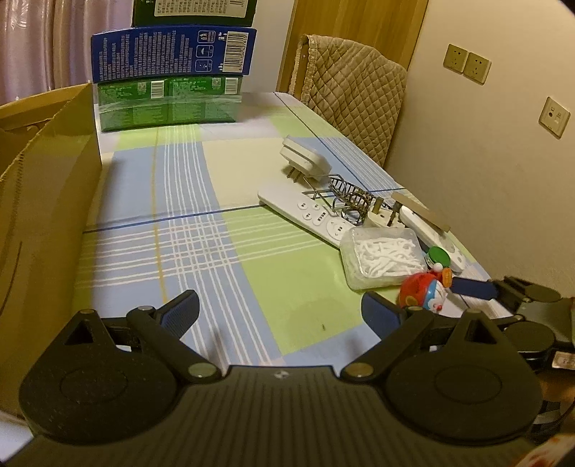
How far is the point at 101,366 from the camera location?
0.052 metres

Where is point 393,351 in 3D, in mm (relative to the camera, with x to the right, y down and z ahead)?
(32, 35, 66)

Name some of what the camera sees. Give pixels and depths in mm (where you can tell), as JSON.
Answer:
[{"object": "white plug adapter", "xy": [304, 158], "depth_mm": 337}, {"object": "cardboard box", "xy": [43, 201]}, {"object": "table", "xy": [187, 230], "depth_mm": 269}]

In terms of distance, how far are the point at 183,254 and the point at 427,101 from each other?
92.9 centimetres

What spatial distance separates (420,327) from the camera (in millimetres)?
76

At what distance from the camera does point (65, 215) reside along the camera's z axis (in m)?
0.182

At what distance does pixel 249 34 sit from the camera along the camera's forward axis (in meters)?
0.366

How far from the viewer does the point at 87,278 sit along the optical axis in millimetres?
199

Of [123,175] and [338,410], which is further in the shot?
[123,175]

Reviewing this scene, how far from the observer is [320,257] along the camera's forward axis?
0.274m

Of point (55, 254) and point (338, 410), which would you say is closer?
point (338, 410)

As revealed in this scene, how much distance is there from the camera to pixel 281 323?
8.36 inches

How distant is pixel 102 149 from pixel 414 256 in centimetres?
46.4

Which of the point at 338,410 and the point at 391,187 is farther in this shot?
the point at 391,187

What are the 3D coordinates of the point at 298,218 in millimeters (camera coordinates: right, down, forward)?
(18, -10, 294)

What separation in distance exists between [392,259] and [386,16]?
0.824 metres

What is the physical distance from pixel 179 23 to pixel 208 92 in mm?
141

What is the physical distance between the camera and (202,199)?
0.308 m
